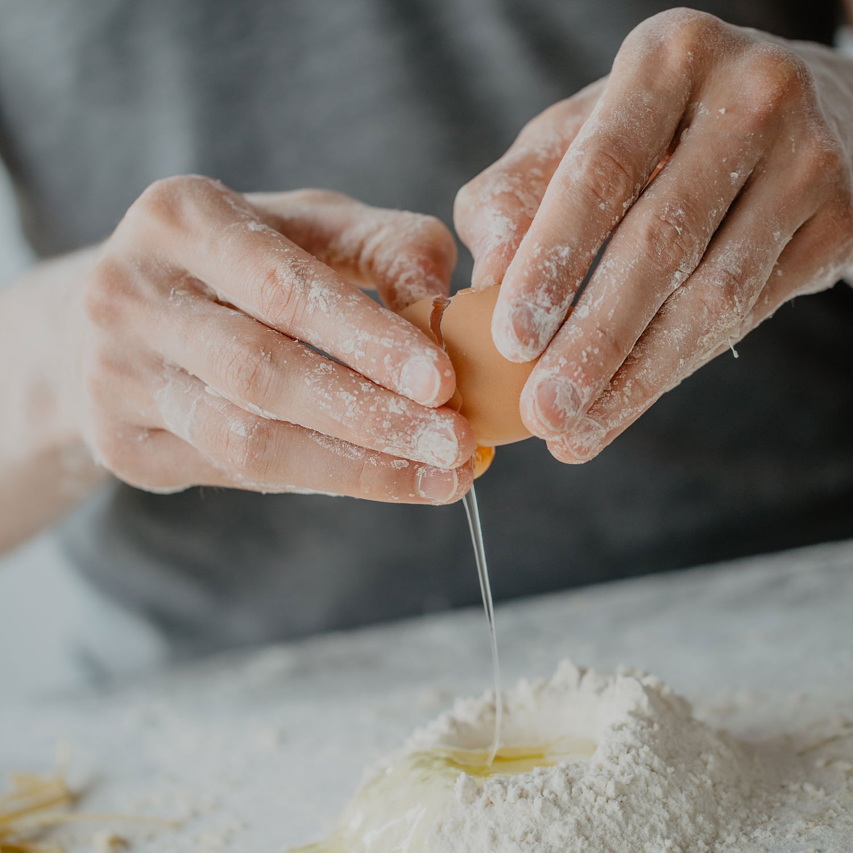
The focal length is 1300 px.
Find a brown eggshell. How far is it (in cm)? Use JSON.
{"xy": [477, 363], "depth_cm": 36.0}
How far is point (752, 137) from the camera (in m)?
0.358
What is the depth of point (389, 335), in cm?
35.1
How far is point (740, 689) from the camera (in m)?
0.466
